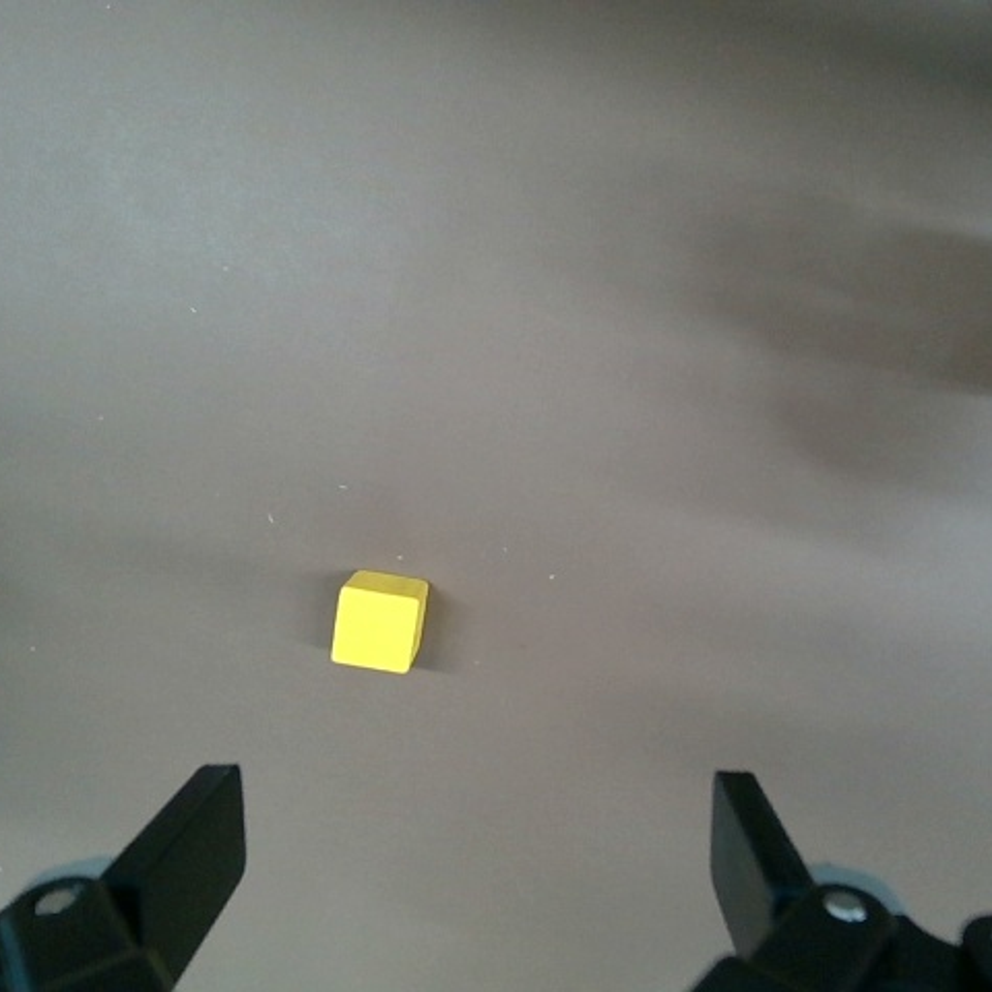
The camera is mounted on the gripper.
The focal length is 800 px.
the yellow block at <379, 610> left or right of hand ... left
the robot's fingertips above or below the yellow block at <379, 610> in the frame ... below
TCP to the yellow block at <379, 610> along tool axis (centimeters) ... 33.0
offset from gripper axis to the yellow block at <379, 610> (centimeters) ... left by 8.5, then down by 4.8
